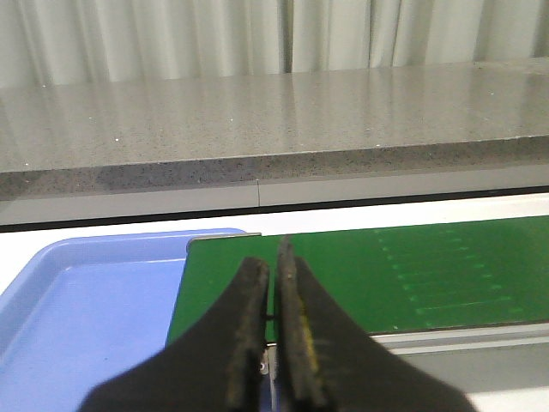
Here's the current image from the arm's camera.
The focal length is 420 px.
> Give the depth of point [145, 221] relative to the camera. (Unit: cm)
64.2 cm.
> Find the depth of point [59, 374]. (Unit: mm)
380 mm.
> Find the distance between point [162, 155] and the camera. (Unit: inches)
24.3 in.
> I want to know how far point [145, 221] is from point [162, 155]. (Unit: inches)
4.2 in.
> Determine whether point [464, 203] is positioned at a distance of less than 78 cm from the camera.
Yes.
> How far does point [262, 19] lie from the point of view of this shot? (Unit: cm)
108.3 cm.
